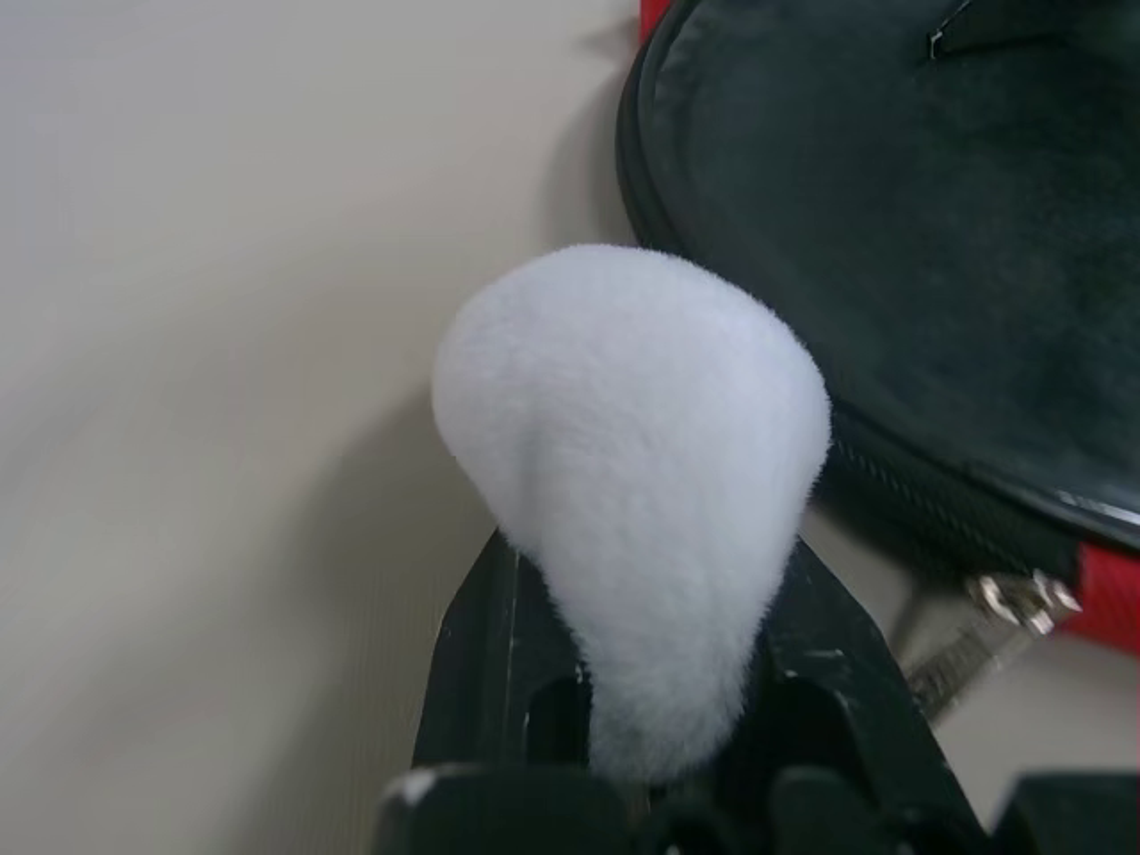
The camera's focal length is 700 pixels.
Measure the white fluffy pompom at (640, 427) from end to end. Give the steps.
True size: about 4.7 cm
Edges: (559, 250), (748, 663)
Apparent size = sqrt((748 - 559)^2 + (663 - 250)^2) = 454 px
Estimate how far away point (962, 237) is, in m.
0.128
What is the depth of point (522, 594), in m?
0.063
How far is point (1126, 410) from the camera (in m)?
0.106
